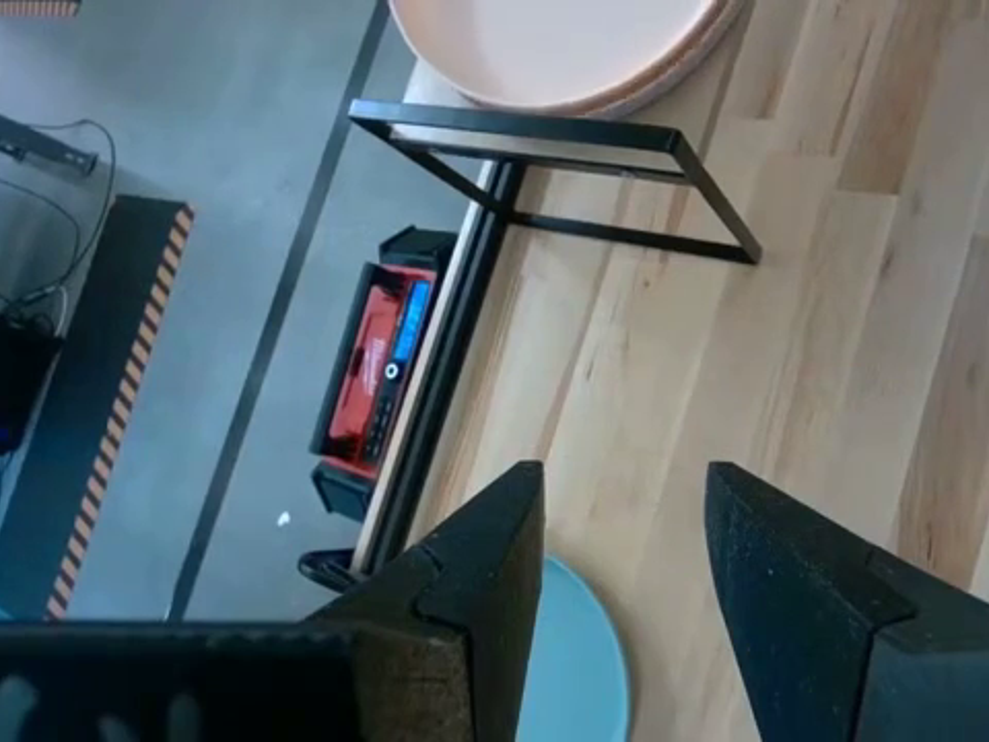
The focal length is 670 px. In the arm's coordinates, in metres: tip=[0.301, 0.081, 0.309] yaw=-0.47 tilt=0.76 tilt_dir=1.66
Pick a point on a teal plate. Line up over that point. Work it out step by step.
Teal plate: pixel (580, 656)
Where the gripper would land: (844, 545)
Error right in the image ≈ -0.168 m
Error up in the image ≈ -0.069 m
Image right, in the arm's axes = (cos(yaw), sin(yaw)) = (cos(-0.47), sin(-0.47)) = (0.892, -0.453)
Image up, in the arm's axes = (-sin(yaw), cos(yaw)) = (0.453, 0.892)
Move = error right × image right + error up × image up = -0.168 × (0.892, -0.453) + (-0.069) × (0.453, 0.892) = (-0.181, 0.015) m
New position = tip + move = (0.301, 0.081) + (-0.181, 0.015) = (0.120, 0.096) m
Length of the move = √((-0.181)² + 0.015²) = 0.182 m
Already lined up (within 0.02 m)? 0.182 ≥ 0.02, so no
